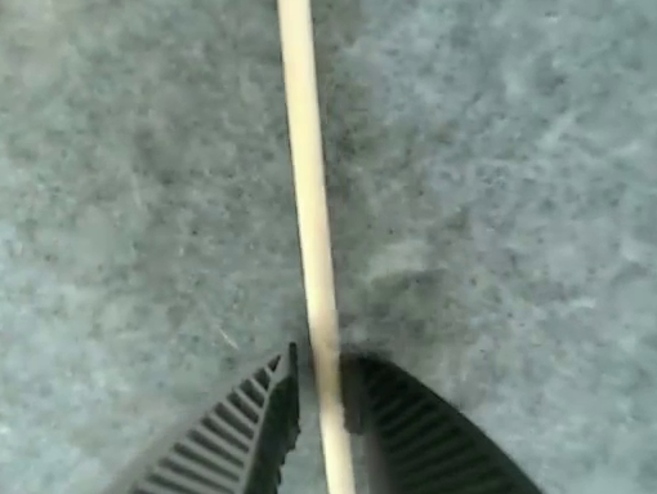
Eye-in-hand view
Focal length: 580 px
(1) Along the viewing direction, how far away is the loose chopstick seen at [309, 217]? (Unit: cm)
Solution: About 11.8 centimeters.
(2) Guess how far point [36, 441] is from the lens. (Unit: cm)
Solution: About 13.0 centimeters.
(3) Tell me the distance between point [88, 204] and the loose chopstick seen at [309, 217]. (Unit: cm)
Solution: About 4.6 centimeters.
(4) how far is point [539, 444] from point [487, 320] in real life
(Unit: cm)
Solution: About 3.0 centimeters.
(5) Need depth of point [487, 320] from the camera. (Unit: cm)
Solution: About 12.1 centimeters.
